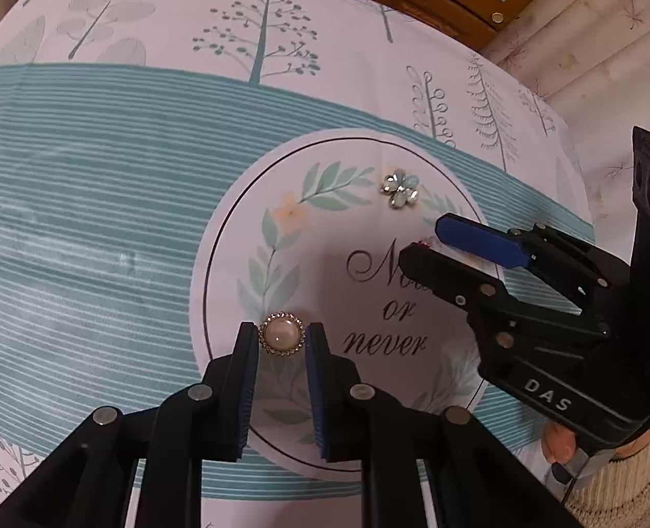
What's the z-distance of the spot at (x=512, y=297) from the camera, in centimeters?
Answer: 11.5 cm or so.
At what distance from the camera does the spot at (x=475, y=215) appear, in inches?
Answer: The depth is 8.2 in.
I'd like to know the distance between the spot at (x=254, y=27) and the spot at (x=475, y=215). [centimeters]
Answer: Roughly 20.5 cm in a straight line.
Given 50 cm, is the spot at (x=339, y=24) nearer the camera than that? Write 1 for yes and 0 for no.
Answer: 1
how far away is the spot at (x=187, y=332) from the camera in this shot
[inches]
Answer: I'd say 5.3 in.
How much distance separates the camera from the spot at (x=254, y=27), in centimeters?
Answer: Depth: 17.0 cm.
